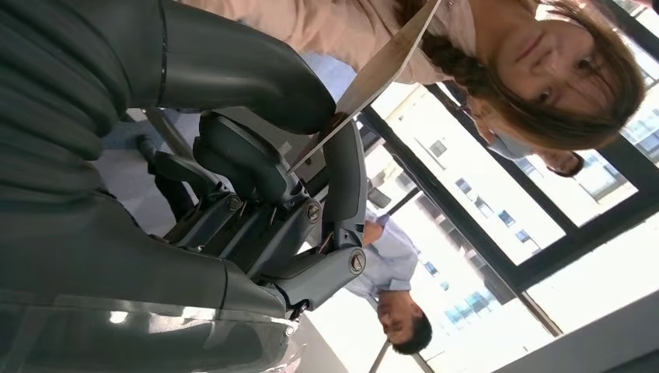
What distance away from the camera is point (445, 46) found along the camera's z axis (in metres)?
0.632

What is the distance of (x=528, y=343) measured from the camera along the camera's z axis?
3.071 meters

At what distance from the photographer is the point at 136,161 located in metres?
2.067

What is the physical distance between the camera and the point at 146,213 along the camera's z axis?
102.31 inches

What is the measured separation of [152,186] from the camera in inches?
94.65
